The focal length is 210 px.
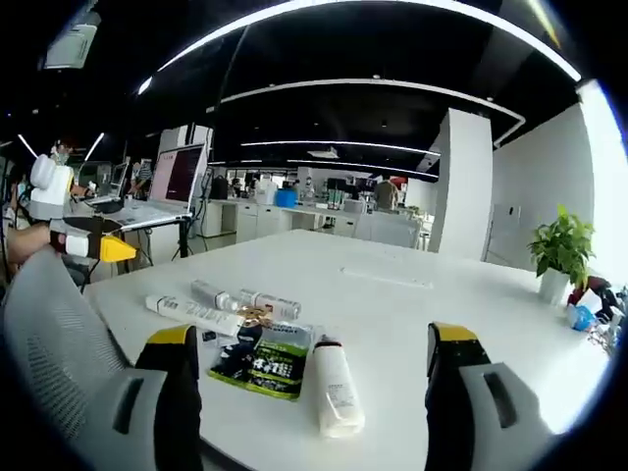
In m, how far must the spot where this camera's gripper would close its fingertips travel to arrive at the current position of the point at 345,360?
0.13

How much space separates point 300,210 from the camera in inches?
110.65

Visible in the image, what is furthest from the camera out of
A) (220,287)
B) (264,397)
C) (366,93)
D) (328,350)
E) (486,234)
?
(366,93)

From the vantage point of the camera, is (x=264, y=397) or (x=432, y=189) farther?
(x=432, y=189)

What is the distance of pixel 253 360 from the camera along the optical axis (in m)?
0.23

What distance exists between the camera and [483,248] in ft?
6.91

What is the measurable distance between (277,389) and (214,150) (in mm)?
6141

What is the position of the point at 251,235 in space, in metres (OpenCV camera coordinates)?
(-0.923, 0.000, 3.079)

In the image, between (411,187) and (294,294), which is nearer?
(294,294)

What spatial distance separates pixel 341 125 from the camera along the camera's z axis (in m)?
3.88

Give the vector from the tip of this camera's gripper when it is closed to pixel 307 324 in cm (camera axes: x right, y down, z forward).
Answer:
(-1.9, 10.1, 21.2)

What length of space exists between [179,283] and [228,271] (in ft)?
0.48

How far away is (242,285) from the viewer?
45.9 cm

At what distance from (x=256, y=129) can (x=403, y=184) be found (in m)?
4.04

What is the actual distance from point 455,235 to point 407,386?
8.800 ft

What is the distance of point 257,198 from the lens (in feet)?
10.52

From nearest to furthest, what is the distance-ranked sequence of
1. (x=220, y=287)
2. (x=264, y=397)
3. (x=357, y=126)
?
(x=264, y=397) → (x=220, y=287) → (x=357, y=126)

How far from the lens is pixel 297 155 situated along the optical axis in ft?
17.98

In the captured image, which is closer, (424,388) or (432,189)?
(424,388)

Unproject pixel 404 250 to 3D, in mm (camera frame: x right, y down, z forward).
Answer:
(481, 82, 1001)

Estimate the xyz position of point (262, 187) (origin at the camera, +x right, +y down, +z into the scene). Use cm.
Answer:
(-77.9, -74.0, 313.4)

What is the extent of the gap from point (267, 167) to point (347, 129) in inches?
101.23

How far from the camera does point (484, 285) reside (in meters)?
0.56

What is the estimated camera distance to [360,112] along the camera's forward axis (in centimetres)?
312.3

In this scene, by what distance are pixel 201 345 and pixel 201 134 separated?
5.13 meters

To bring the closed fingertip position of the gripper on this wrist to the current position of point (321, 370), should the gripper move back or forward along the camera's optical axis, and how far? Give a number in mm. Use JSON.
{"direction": "forward", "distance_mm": 65}

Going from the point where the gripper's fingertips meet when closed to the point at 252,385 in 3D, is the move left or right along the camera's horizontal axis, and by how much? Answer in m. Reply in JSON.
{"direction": "left", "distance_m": 0.081}
